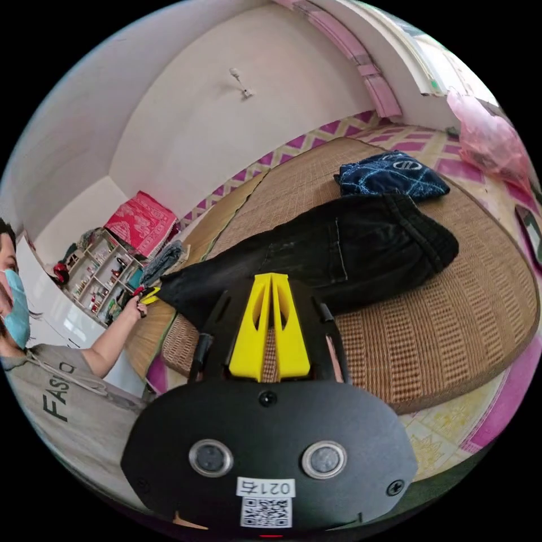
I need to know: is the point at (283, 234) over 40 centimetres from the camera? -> Yes.
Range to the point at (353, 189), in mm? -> Around 501 millimetres.
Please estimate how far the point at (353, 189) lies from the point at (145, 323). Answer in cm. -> Around 147.5 centimetres.
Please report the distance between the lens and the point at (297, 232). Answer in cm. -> Around 55.8 centimetres.
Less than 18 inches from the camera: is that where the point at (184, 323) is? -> No.
